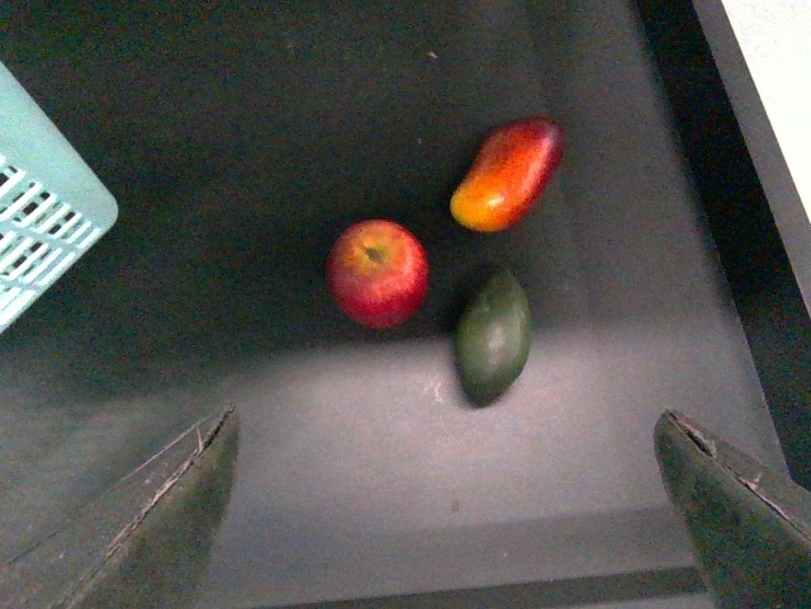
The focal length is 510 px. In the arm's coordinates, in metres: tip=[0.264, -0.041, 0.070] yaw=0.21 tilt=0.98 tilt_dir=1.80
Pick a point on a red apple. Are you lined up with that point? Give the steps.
Red apple: pixel (378, 263)
Where the gripper would land, going straight down: (418, 521)
Gap right in the picture: about -0.030 m
Gap up in the picture: about 0.164 m
Picture right, in the arm's axes = (cos(yaw), sin(yaw)) = (cos(0.21), sin(0.21)) = (0.978, 0.208)
Picture up, in the arm's axes = (-sin(yaw), cos(yaw)) = (-0.208, 0.978)
Move = gap right * picture right + gap up * picture up = -0.030 * (0.978, 0.208) + 0.164 * (-0.208, 0.978) = (-0.063, 0.154) m
Goal = tip + move = (0.264, -0.041) + (-0.063, 0.154) = (0.201, 0.113) m
Distance to move = sqrt((-0.063)^2 + 0.154^2) = 0.166 m
Lined up (within 0.02 m)? 0.166 >= 0.02, so no
